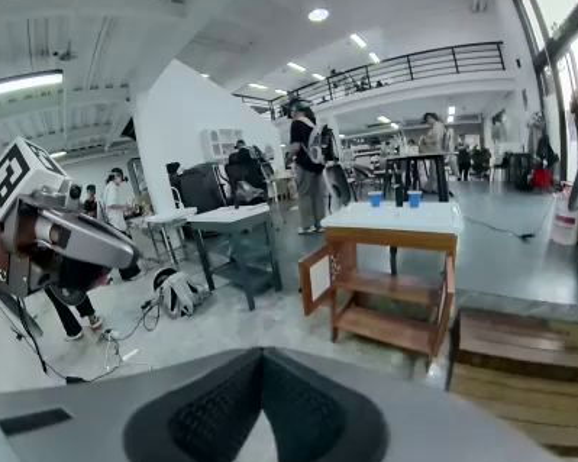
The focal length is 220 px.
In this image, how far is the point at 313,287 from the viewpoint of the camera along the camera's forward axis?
0.959 m

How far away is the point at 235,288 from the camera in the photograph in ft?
6.844

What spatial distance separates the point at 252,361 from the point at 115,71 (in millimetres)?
3715

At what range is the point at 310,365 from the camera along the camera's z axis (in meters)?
0.086

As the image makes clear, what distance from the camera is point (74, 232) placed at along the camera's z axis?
0.473 ft

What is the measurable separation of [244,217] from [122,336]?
1.474m

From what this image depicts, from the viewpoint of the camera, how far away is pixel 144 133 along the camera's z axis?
8.788 feet

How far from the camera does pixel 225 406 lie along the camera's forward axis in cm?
7.4

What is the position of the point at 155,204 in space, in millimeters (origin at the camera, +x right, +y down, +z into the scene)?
(-1974, -404, 2895)

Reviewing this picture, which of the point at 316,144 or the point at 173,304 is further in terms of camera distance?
the point at 316,144

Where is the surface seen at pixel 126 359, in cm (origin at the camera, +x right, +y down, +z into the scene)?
(-116.5, 94.5, 119.1)

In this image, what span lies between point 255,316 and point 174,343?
66.1 centimetres

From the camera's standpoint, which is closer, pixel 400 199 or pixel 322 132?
pixel 400 199

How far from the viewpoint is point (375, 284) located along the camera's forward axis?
108.3 centimetres

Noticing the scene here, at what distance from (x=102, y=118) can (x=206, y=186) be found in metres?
2.936

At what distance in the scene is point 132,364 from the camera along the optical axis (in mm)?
1152

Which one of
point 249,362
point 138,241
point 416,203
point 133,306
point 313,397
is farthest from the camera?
point 138,241

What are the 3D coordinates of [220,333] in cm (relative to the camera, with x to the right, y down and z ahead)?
(-49.6, 76.7, 147.5)

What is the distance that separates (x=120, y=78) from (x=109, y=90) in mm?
294

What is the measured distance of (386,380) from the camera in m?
0.069

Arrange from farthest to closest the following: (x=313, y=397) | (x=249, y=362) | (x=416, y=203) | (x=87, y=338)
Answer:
(x=87, y=338)
(x=416, y=203)
(x=249, y=362)
(x=313, y=397)

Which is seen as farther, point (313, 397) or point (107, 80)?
point (107, 80)

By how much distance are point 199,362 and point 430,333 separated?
136.4 cm
